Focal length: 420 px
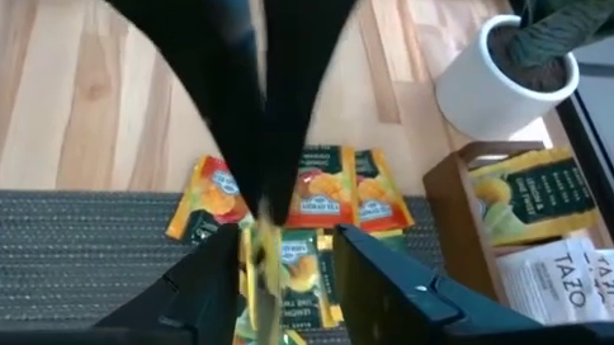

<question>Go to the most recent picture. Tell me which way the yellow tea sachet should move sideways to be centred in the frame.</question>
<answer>left</answer>
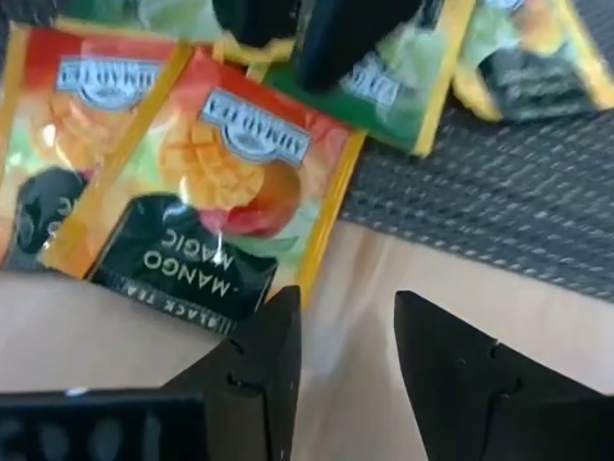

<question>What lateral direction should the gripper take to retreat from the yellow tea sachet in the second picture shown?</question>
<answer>right</answer>
